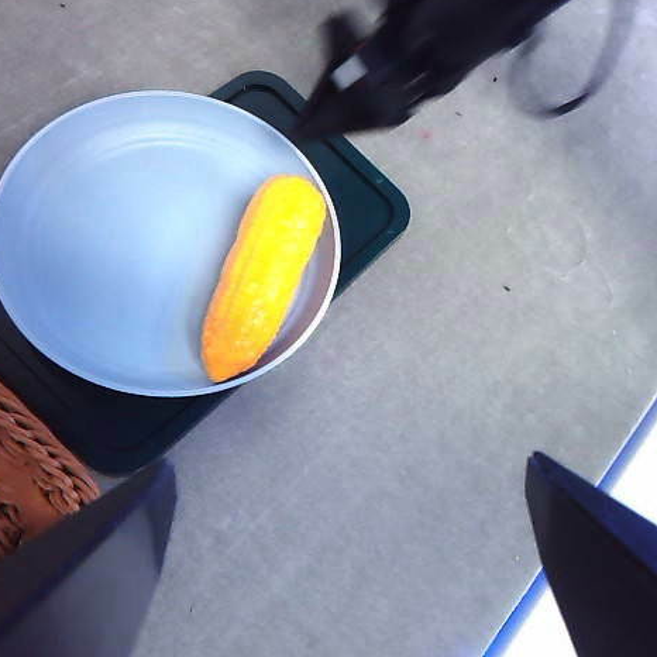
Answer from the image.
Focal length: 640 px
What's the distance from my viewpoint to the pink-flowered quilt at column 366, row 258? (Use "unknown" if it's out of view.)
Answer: unknown
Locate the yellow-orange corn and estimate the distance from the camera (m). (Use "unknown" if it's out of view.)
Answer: column 262, row 272, 0.361 metres
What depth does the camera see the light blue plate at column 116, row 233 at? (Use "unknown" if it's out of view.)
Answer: 0.400 metres
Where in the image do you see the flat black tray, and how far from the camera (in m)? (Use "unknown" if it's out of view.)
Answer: column 371, row 191, 0.459 metres
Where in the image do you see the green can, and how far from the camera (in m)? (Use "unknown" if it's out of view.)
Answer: unknown
